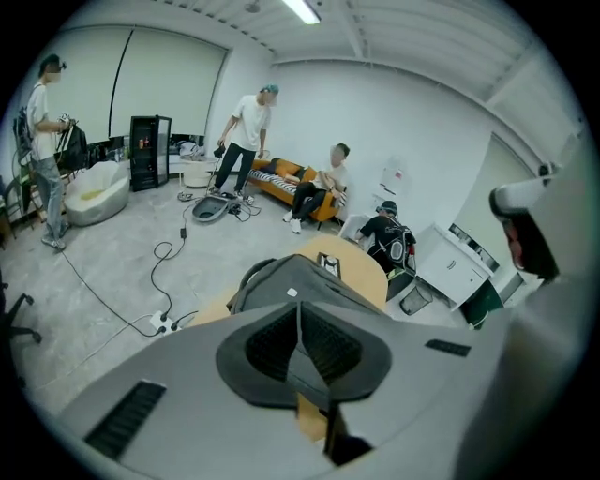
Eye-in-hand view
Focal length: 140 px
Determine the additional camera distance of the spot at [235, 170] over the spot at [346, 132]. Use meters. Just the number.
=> 0.91
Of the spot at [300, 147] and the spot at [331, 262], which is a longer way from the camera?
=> spot at [300, 147]
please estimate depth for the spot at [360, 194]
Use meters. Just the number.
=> 1.88
